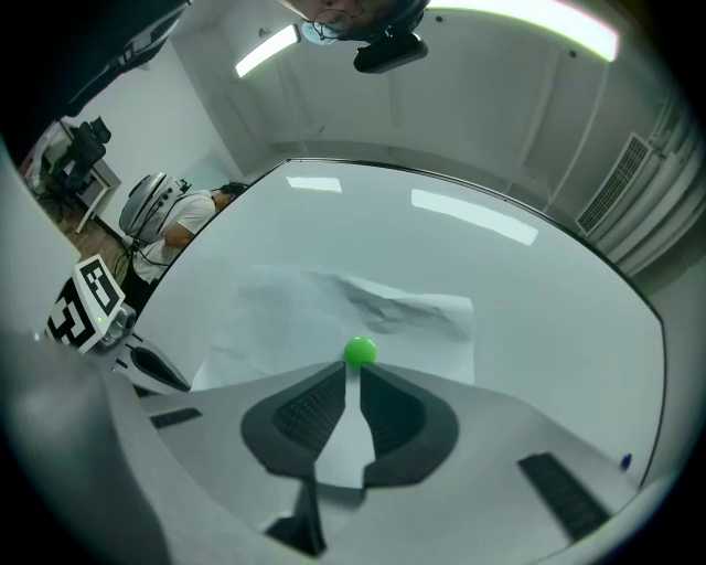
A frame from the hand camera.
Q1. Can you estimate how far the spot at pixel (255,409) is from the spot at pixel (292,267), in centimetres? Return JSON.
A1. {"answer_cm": 19.1}

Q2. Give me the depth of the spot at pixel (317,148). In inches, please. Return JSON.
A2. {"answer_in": 90.7}

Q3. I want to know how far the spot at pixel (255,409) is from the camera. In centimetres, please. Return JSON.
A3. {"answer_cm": 4.7}

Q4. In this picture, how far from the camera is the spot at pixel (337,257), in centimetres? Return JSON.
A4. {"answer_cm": 21.5}

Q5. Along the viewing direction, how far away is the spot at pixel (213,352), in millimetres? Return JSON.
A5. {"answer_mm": 178}

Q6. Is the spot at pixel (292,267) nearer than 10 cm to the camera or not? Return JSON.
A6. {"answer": false}

